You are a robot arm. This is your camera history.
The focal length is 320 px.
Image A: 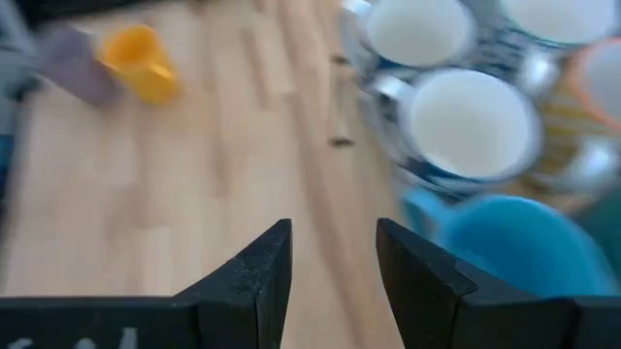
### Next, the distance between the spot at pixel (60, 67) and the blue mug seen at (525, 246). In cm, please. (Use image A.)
Around 60.7 centimetres, point to point.

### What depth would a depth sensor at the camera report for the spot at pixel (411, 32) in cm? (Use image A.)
That's 23.4 centimetres.

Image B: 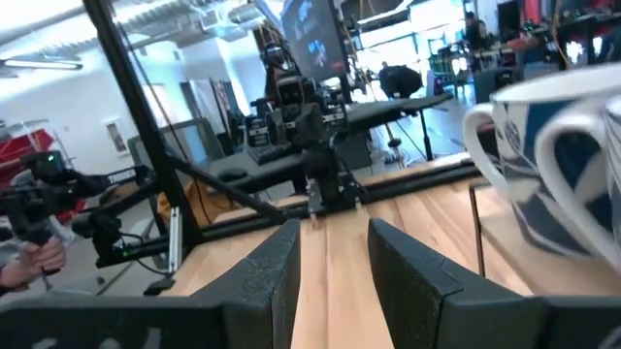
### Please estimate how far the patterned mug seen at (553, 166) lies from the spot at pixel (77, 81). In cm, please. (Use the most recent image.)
Just about 607.8 centimetres.

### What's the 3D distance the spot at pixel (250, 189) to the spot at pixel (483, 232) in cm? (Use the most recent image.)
It's about 83.0 centimetres.

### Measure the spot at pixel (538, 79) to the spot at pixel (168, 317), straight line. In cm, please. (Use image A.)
27.7 centimetres or so.

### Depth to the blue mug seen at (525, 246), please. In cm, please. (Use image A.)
20.8 centimetres.

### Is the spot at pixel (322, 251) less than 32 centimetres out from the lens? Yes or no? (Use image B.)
No

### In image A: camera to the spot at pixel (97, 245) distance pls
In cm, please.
I'd say 44.2 centimetres.

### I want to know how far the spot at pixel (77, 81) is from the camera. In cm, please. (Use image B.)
Depth: 478.9 centimetres.

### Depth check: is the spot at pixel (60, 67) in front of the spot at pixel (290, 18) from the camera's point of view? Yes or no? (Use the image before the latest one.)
Yes

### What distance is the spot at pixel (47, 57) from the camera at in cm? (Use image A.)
47.8 centimetres, roughly.

